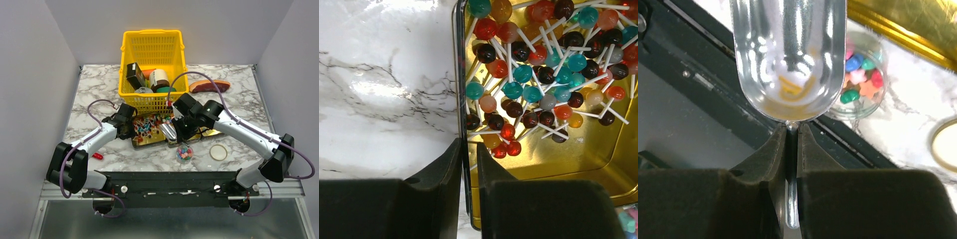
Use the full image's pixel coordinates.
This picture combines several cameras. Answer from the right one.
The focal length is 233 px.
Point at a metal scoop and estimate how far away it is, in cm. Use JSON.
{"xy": [787, 27], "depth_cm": 11.9}
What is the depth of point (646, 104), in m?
0.45
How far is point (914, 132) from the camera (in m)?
0.31
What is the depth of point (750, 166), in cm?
7.9
